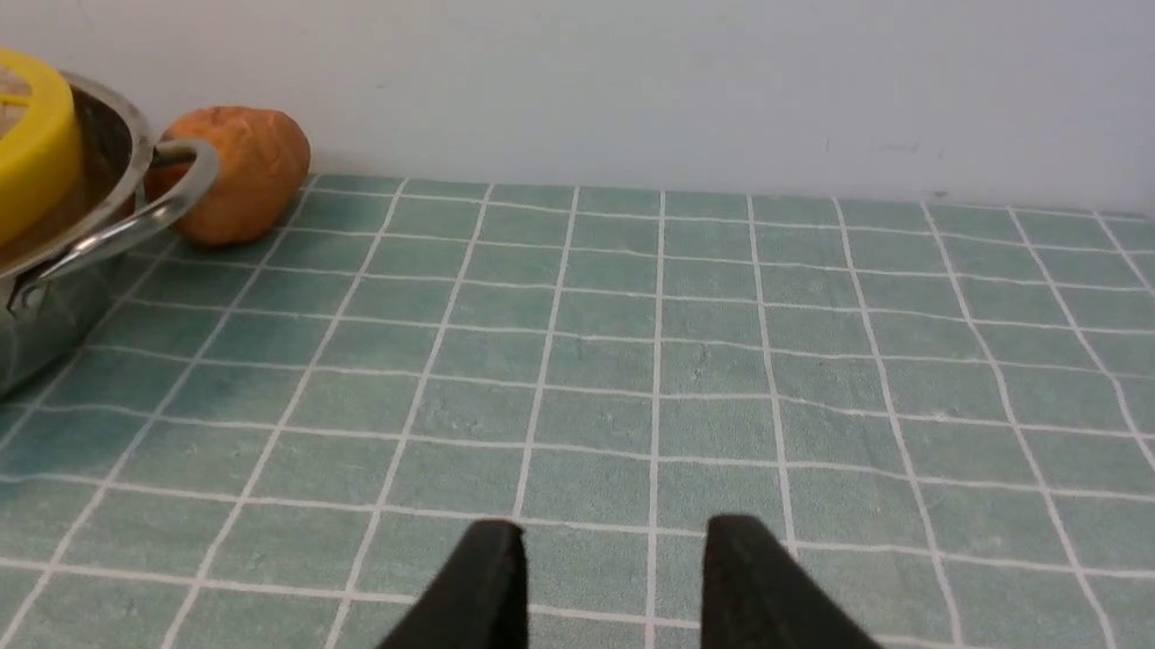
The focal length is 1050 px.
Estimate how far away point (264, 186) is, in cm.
45.2
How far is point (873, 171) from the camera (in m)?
0.518
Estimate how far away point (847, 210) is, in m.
0.510
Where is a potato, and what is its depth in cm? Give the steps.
Position in the image: (258, 138)
Opposite edges: (231, 106), (250, 240)
Apparent size = √((250 - 231)² + (240 - 106)²) = 135 px
Physical size ≈ 5.9 cm
Depth = focal length × physical size / apparent size = 1050 × 5.9 / 135 = 45.9 cm
